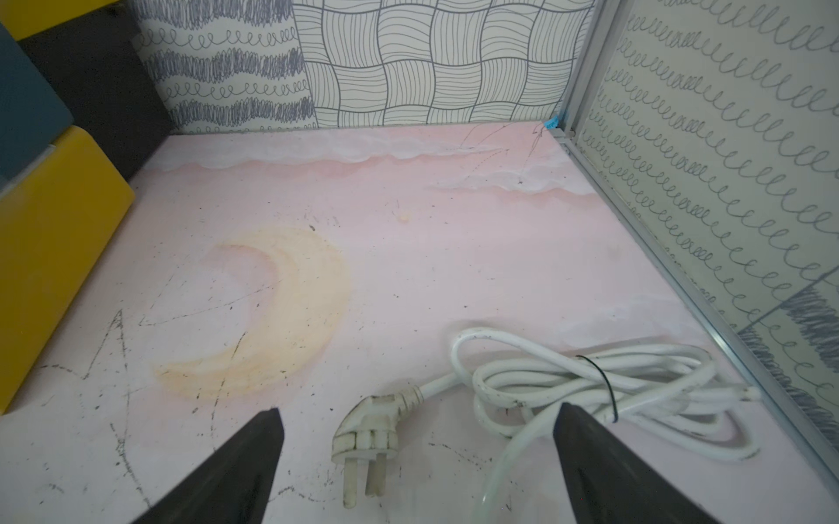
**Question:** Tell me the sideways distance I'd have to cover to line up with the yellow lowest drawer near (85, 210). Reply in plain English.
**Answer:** Roughly 276 millimeters left for the yellow lowest drawer near (85, 210).

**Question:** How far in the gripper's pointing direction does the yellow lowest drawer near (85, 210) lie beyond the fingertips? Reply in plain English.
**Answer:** The yellow lowest drawer near (85, 210) is 169 millimeters ahead.

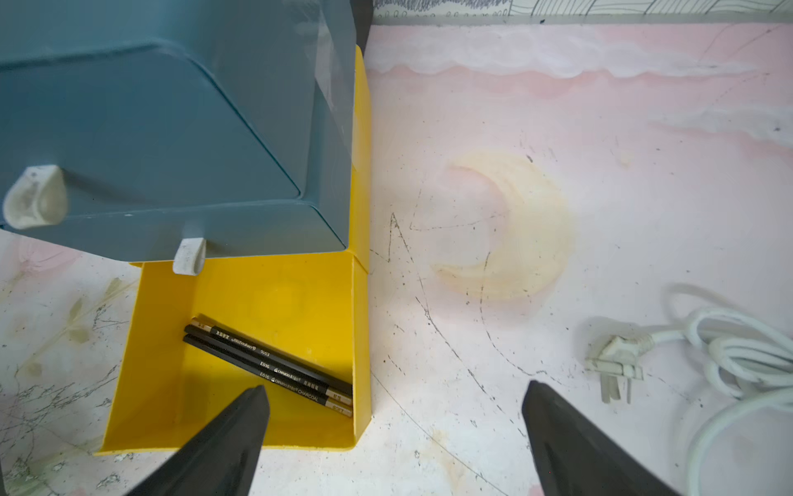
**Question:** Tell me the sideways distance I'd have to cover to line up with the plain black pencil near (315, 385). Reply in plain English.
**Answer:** Roughly 69 millimeters left for the plain black pencil near (315, 385).

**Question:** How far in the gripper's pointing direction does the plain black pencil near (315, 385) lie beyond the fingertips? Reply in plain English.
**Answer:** The plain black pencil near (315, 385) is 102 millimeters ahead.

